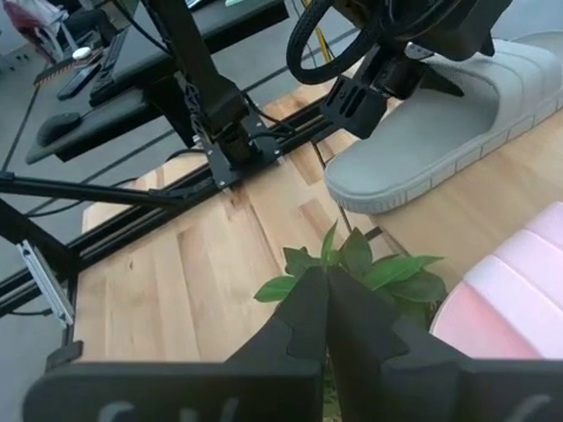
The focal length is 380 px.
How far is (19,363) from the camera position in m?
1.865

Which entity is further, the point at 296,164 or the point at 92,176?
the point at 92,176

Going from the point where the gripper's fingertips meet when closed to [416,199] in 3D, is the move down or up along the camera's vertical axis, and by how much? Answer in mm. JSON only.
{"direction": "up", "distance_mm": 29}

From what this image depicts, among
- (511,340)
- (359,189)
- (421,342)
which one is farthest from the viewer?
(359,189)

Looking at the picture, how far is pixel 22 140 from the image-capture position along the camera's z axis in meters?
3.816

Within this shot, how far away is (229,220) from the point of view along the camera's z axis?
61.7 cm

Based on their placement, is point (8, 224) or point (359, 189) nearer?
point (359, 189)

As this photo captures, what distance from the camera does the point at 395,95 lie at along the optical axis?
0.275 metres

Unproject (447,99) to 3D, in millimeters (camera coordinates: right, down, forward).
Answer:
(144, -97, 324)

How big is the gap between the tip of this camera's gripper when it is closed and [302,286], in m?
0.021

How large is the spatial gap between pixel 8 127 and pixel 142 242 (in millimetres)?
4700

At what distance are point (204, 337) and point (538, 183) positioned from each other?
405 millimetres

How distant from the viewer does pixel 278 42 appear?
2.957 m

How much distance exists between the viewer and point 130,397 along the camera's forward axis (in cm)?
3.6

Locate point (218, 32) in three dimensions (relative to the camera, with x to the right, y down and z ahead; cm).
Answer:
(-13.3, -38.1, 81.4)

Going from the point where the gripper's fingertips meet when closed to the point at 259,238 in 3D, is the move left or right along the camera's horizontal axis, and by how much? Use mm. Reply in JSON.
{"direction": "left", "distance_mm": 45}

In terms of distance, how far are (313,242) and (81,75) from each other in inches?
41.33

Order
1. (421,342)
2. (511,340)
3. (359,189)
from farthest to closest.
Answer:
(359,189) > (511,340) > (421,342)

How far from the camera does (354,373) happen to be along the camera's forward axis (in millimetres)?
75

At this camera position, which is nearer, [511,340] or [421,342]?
[421,342]

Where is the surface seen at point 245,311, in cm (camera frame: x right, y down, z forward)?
(-4.6, 13.0, 49.3)

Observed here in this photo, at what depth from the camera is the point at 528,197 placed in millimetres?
280

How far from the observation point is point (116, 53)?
1.081 m

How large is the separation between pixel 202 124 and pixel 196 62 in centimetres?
10.8

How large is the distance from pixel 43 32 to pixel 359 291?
16.754 ft

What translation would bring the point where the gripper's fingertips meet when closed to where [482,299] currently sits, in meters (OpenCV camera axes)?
(0.096, 0.029, 0.093)

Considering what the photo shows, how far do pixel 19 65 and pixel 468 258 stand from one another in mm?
7031
